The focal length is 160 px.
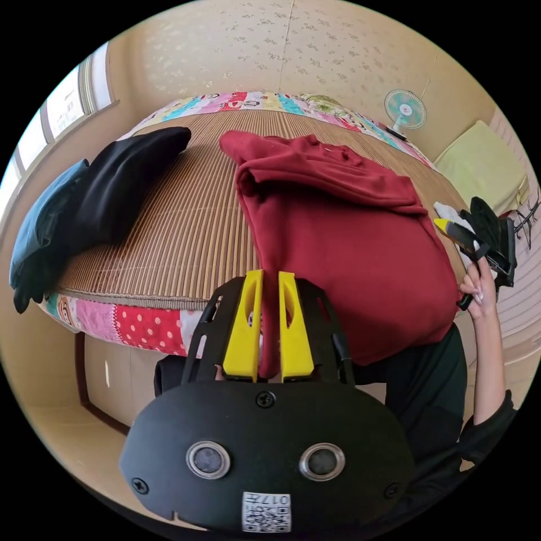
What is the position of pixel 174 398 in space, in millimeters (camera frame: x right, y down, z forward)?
(-36, 45, 42)

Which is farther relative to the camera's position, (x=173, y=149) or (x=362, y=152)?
(x=362, y=152)

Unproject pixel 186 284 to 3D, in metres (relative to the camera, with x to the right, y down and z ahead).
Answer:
(-0.101, 0.010, 0.172)

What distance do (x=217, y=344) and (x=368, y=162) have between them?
563mm

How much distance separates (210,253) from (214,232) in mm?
34

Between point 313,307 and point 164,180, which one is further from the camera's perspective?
point 164,180

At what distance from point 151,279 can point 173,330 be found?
7.1 cm

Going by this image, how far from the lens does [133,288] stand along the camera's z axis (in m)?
0.162

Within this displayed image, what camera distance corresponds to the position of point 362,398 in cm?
4.3

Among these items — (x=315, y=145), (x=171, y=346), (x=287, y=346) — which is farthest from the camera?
(x=315, y=145)

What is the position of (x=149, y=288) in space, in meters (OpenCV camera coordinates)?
(-0.155, 0.016, 0.165)

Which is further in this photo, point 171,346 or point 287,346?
point 171,346

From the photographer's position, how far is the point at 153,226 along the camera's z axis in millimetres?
203

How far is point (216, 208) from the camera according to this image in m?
0.223

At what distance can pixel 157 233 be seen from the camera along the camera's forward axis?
198 millimetres

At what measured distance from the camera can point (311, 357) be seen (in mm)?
66

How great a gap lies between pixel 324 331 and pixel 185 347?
17.0 cm

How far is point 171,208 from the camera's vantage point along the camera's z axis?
21.9 centimetres

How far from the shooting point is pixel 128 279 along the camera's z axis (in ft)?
0.545

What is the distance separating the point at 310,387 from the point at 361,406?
21 mm

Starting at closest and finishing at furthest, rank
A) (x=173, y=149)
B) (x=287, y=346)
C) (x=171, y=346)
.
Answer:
(x=287, y=346) < (x=171, y=346) < (x=173, y=149)

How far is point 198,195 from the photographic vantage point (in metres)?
0.233

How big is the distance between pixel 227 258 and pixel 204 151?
1.073ft
